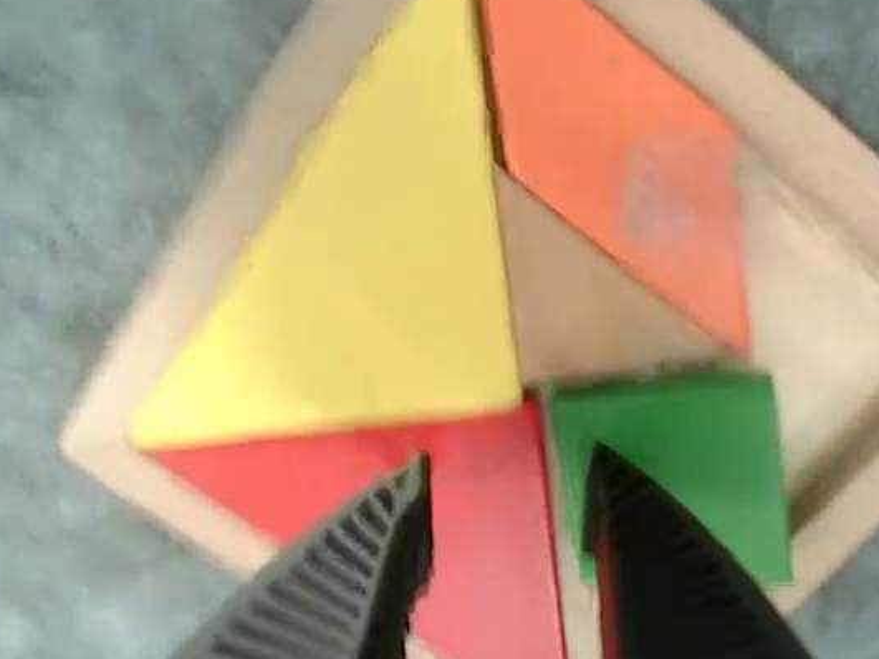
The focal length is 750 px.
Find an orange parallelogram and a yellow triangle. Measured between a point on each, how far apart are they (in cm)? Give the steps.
Orange parallelogram: at (621, 158), depth ≈ 10.6 cm
Yellow triangle: at (373, 290), depth ≈ 11.9 cm
Gap across the image ≈ 4.1 cm
Depth gap = 11.9 − 10.6 = 1.3 cm
Distance = √(gap across the image² + depth gap²) = √(4.1² + 1.3²) = 4.3 cm
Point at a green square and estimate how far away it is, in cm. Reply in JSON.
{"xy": [679, 457], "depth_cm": 12.1}
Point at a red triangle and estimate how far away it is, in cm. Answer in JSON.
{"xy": [489, 547], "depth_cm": 13.5}
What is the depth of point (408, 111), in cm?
10.8
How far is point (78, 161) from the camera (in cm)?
12.3
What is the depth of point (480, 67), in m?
0.105
